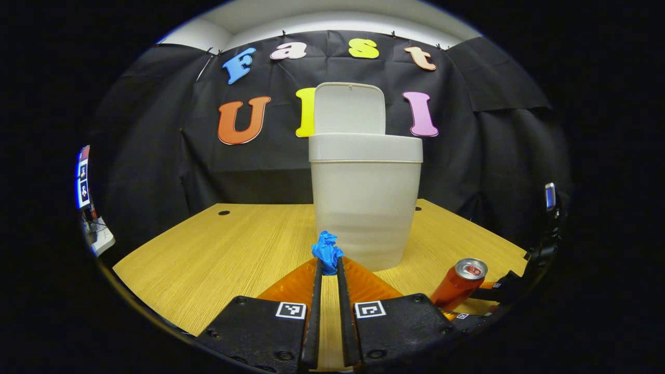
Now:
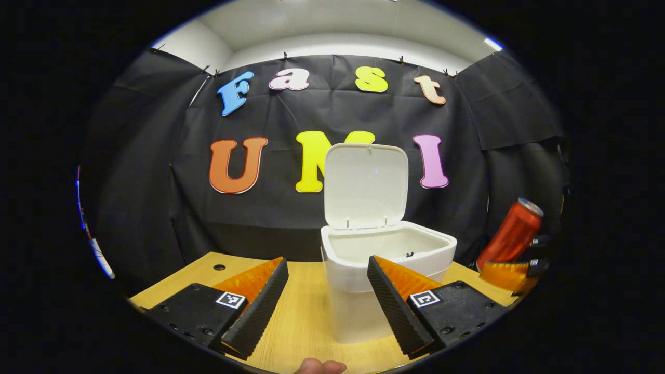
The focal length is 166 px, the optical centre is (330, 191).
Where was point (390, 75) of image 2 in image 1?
[381, 45]
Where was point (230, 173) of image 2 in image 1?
[237, 127]
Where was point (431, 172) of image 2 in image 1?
[421, 122]
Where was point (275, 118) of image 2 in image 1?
[277, 81]
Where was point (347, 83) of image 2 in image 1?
[341, 52]
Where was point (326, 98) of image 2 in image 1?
[322, 63]
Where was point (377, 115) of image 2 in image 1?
[369, 75]
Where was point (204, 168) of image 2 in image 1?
[213, 126]
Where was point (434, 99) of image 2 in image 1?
[424, 65]
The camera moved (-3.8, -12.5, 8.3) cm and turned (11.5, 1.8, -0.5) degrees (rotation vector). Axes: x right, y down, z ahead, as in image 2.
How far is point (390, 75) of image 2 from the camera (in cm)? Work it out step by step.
Match in image 1: (381, 45)
Lens distortion: too large to triangulate
Estimated depth ~ 69.8 cm
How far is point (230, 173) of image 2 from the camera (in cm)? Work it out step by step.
Match in image 1: (237, 127)
Lens distortion: too large to triangulate
Estimated depth ~ 61.1 cm
